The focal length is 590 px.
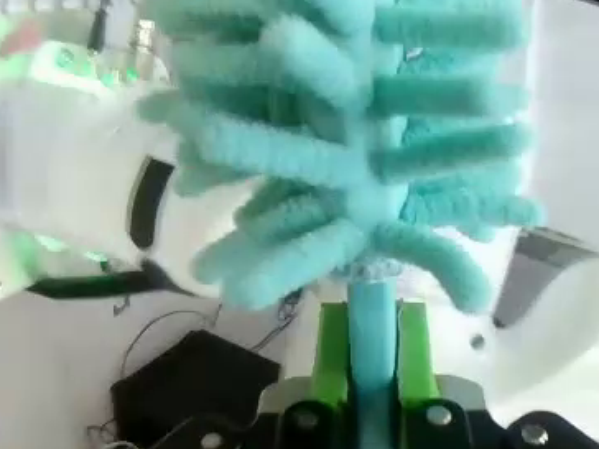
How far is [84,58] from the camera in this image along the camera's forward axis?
0.373m

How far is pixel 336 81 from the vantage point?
8.9cm

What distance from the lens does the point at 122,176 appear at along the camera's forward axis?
32.2cm

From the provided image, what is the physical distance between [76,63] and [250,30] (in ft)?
1.038

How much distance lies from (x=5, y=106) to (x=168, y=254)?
0.139 m

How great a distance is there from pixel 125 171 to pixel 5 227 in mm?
92

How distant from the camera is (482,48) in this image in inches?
3.50

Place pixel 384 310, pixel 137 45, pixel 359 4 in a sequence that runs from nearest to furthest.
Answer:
pixel 359 4 → pixel 384 310 → pixel 137 45

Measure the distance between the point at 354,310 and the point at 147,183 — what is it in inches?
8.87

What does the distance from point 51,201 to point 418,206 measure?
0.924 feet

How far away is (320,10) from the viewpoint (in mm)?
87

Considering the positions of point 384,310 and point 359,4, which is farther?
point 384,310

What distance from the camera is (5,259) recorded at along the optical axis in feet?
1.112

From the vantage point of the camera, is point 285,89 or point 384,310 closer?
point 285,89

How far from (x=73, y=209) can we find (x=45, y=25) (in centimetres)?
12.2

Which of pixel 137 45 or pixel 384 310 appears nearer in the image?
pixel 384 310

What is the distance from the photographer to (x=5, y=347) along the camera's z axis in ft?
1.150

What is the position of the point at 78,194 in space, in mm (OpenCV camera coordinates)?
(-128, -16, 328)

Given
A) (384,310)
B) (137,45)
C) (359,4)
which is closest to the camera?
(359,4)

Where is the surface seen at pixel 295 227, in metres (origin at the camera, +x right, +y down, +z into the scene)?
(-0.001, 0.001, 0.103)

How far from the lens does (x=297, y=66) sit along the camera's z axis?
84 millimetres

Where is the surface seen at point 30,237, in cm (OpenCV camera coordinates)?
(-17.2, 0.9, 35.3)

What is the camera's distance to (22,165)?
33.2 centimetres
